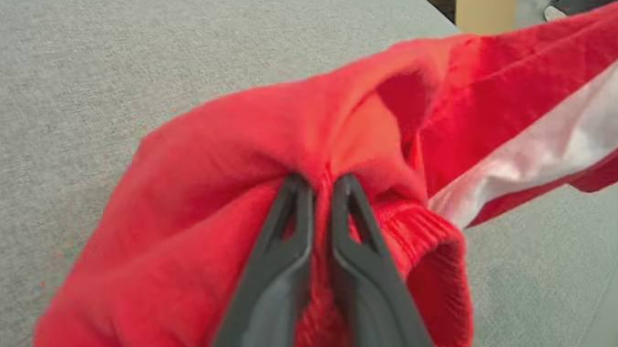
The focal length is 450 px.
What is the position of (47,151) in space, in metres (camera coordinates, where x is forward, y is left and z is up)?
(0.228, 0.136, 0.012)

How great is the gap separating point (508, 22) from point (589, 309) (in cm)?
119.2

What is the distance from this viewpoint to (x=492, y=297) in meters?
0.324

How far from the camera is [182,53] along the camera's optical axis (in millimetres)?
318

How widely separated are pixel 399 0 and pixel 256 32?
0.264 meters

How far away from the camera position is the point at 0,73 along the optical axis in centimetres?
24.4

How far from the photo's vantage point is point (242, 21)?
375mm

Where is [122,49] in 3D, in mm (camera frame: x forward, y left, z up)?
(295, 125, 84)

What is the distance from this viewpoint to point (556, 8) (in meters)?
1.708

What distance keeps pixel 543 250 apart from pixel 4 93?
416mm

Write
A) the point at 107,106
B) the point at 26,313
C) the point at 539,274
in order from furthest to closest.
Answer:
the point at 539,274 → the point at 107,106 → the point at 26,313

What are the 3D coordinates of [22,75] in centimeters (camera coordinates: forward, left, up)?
(24.9, 16.4, 5.7)

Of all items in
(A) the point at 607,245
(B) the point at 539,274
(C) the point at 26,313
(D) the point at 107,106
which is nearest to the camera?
(C) the point at 26,313

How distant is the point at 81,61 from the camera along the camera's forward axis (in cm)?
27.3

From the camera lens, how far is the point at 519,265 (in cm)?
35.9

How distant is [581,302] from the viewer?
0.381 m

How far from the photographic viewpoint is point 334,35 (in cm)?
42.2

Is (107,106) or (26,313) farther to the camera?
(107,106)

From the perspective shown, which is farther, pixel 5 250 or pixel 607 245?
pixel 607 245

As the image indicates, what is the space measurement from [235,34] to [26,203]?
0.691ft

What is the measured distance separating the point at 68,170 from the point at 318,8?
1.003 feet

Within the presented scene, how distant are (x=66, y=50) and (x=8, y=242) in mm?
134

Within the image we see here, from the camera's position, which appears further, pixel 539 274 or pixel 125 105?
pixel 539 274
